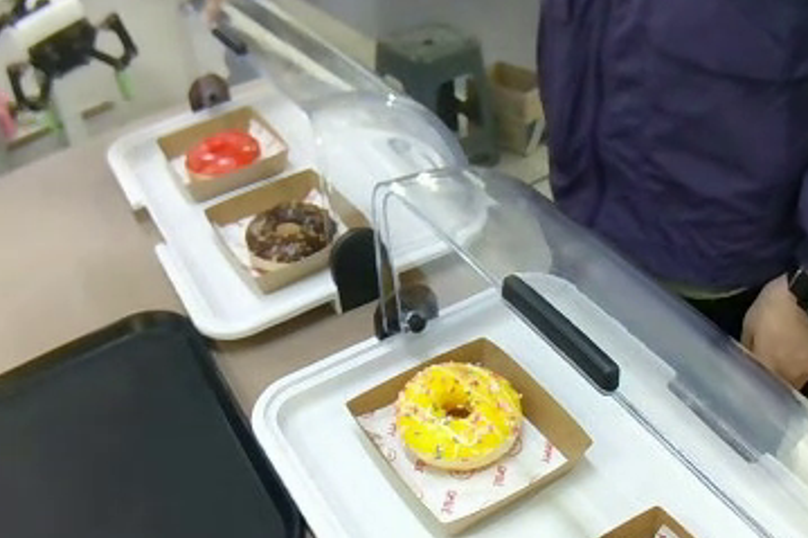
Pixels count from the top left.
> If the robot picked up the black tray at 115,489, which way would it have to carry it in the image to reach the brown donut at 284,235, down or up? Return JSON.
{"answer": "up"}
> Given that the black tray at 115,489 won't move, must the brown donut go left or right to reach it? Return JSON.
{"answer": "left"}
> Does the brown donut come in wider than 20 cm? Return JSON.
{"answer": false}
